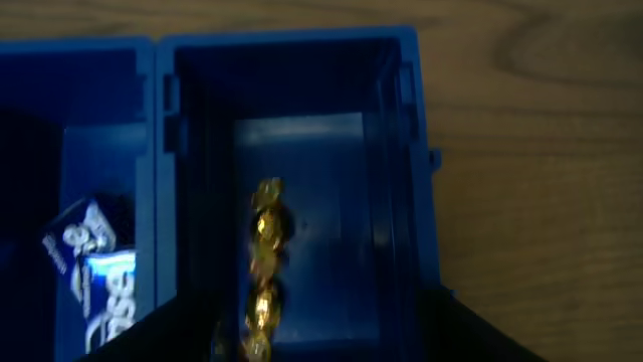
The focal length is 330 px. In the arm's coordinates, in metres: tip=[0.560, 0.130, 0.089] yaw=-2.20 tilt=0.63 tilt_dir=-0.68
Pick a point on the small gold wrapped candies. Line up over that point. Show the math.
Small gold wrapped candies: at (268, 226)
Spot straight below the gripper: (315, 258)
Error right in the picture ≈ -0.026 m
Error up in the picture ≈ 0.017 m
Picture right, in the arm's axes = (cos(yaw), sin(yaw)) = (cos(-2.20), sin(-2.20)) = (-0.589, -0.808)
Picture up, in the arm's axes = (-sin(yaw), cos(yaw)) = (0.808, -0.589)
Move = error right × picture right + error up × picture up = -0.026 × (-0.589, -0.808) + 0.017 × (0.808, -0.589) = (0.029, 0.011) m
Goal = tip + move = (0.560, 0.130) + (0.029, 0.011) = (0.589, 0.141) m
Distance to move = √(0.029² + 0.011²) = 0.031 m
Lined up before moving (within 0.02 m)? 0.031 ≥ 0.02, so no
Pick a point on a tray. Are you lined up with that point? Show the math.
Tray: at (407, 221)
Spot straight below the gripper: (315, 258)
Error right in the picture ≈ 0.033 m
Error up in the picture ≈ 0.021 m
Picture right, in the arm's axes = (cos(yaw), sin(yaw)) = (cos(-2.20), sin(-2.20)) = (-0.589, -0.808)
Picture up, in the arm's axes = (-sin(yaw), cos(yaw)) = (0.808, -0.589)
Move = error right × picture right + error up × picture up = 0.033 × (-0.589, -0.808) + 0.021 × (0.808, -0.589) = (-0.002, -0.039) m
Goal = tip + move = (0.560, 0.130) + (-0.002, -0.039) = (0.558, 0.091) m
Distance to move = √((-0.002)² + (-0.039)²) = 0.039 m
Lined up (within 0.02 m)? 0.039 ≥ 0.02, so no
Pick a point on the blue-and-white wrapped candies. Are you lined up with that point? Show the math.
Blue-and-white wrapped candies: at (95, 277)
Spot straight below the gripper: (315, 258)
Error right in the picture ≈ -0.102 m
Error up in the picture ≈ -0.008 m
Picture right, in the arm's axes = (cos(yaw), sin(yaw)) = (cos(-2.20), sin(-2.20)) = (-0.589, -0.808)
Picture up, in the arm's axes = (-sin(yaw), cos(yaw)) = (0.808, -0.589)
Move = error right × picture right + error up × picture up = -0.102 × (-0.589, -0.808) + (-0.008) × (0.808, -0.589) = (0.054, 0.087) m
Goal = tip + move = (0.560, 0.130) + (0.054, 0.087) = (0.614, 0.217) m
Distance to move = √(0.054² + 0.087²) = 0.102 m
Lined up (within 0.02 m)? 0.102 ≥ 0.02, so no
